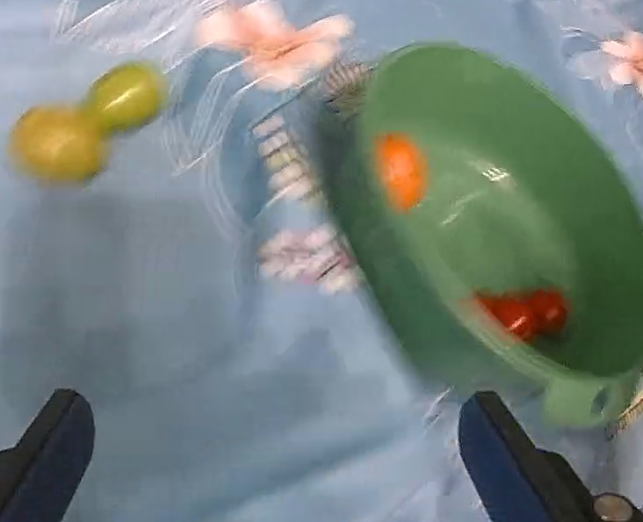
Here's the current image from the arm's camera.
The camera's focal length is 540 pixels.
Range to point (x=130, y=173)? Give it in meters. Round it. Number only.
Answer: 0.25
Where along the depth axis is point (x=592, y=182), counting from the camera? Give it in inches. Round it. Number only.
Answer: 13
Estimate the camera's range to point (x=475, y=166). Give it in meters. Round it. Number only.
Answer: 0.35
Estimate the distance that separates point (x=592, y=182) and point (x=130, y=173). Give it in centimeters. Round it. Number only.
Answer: 29
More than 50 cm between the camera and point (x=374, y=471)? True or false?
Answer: false
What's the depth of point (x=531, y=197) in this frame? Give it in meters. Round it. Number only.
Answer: 0.36
